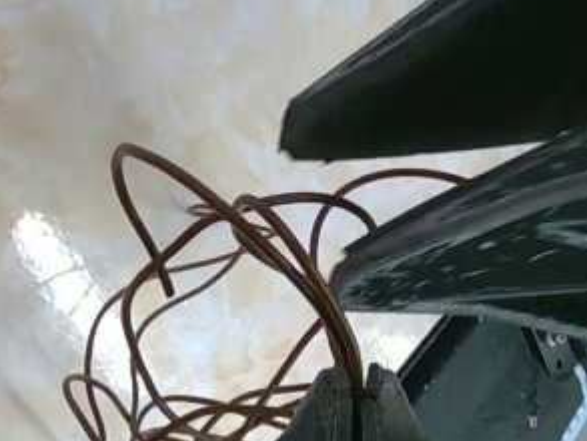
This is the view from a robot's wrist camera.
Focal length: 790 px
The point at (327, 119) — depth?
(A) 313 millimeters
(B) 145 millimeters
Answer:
(B)
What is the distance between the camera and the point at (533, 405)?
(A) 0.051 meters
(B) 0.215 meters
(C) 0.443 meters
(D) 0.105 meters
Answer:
(C)
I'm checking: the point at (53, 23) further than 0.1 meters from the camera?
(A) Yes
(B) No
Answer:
(A)
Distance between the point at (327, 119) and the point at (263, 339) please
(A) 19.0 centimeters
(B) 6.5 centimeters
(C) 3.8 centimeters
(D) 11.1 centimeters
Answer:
(A)
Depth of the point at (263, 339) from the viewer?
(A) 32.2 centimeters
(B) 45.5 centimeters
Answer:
(A)
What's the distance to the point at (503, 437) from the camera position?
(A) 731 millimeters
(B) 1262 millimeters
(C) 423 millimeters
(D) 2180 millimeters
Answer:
(C)
